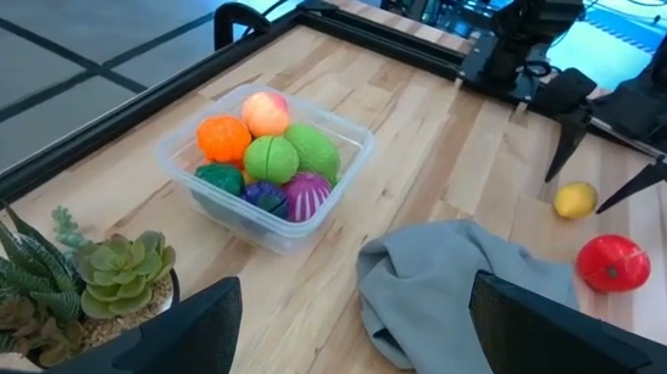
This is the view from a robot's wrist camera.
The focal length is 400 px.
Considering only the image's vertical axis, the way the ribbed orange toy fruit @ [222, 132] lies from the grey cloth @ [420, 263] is up.
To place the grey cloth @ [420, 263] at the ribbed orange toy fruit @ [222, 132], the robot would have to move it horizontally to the left in the image.
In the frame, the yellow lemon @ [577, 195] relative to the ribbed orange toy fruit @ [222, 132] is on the right.
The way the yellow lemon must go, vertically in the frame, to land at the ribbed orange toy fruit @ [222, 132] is up.
